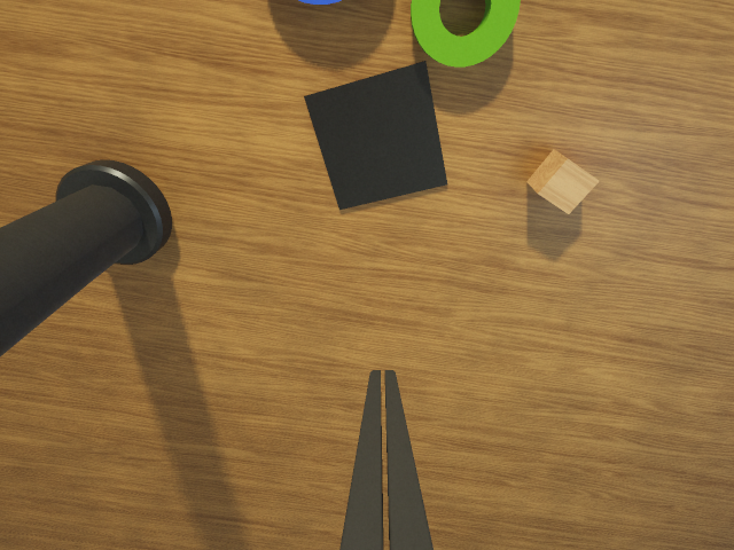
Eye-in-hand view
The approach depth from the fingertips to the roll of tape at x=467, y=46 is about 23.6 centimetres.
From the hand's current position, the block at x=562, y=181 is to the right.
Measured from the camera, the tile at x=379, y=136 is 31.5 centimetres away.
Aligning the TCP with the roll of tape at x=467, y=46 requires a shift to the right.
Measured along the approach axis, the fingertips are short of the block at x=562, y=181 by 21.7 centimetres.
The sideways correction needed to align the end effector with the spot at x=302, y=355 is 7.6 centimetres left.
